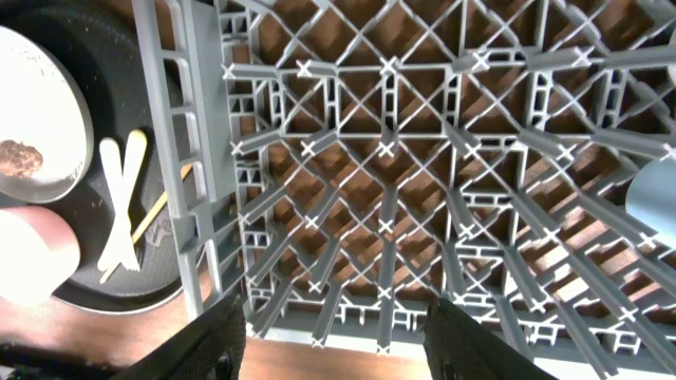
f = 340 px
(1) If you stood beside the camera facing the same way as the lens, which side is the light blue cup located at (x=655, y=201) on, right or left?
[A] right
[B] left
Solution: A
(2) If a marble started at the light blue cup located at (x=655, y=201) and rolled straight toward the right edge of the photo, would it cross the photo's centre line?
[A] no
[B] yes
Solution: A
